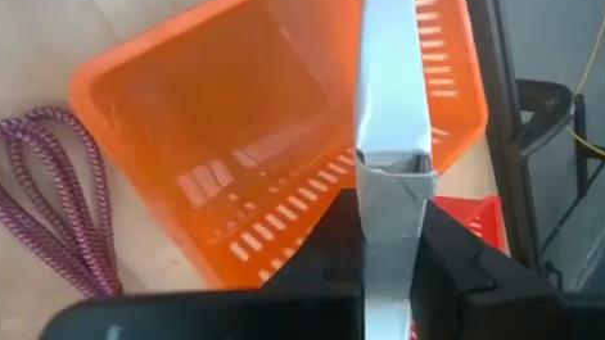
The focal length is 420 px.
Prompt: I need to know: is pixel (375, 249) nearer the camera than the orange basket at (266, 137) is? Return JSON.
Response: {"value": true}

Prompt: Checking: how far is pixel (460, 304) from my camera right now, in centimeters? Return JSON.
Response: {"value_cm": 5.6}

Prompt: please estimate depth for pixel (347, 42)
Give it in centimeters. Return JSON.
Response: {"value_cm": 21.3}

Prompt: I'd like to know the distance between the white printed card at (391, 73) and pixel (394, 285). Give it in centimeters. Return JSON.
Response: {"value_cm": 4.0}

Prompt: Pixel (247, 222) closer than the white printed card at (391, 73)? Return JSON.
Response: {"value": false}

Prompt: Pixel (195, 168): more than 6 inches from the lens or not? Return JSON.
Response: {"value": true}

